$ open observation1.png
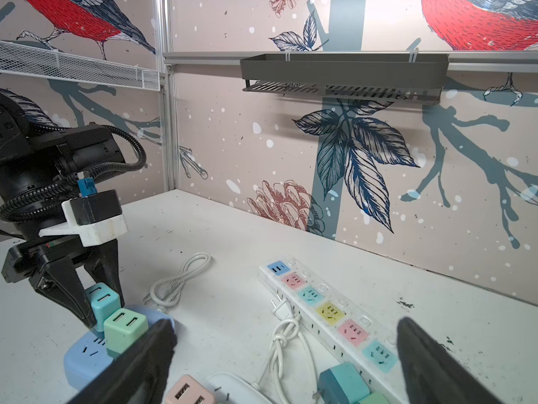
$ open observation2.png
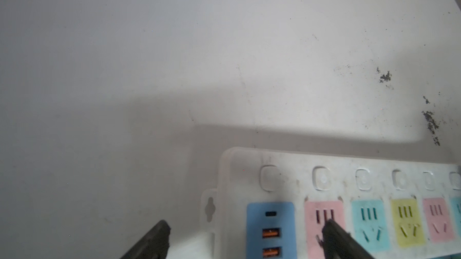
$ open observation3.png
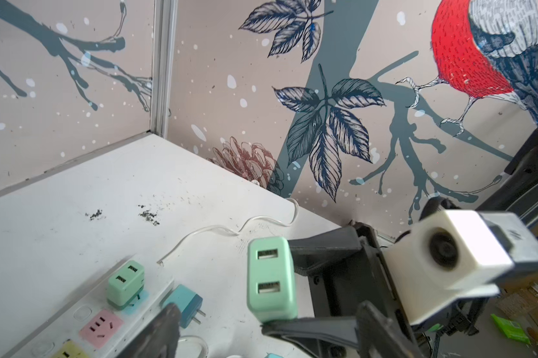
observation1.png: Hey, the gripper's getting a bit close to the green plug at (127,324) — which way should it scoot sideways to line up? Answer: left
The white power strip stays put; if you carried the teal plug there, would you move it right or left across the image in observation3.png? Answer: left
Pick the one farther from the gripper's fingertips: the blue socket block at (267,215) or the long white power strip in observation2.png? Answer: long white power strip
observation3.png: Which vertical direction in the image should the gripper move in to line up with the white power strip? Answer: down
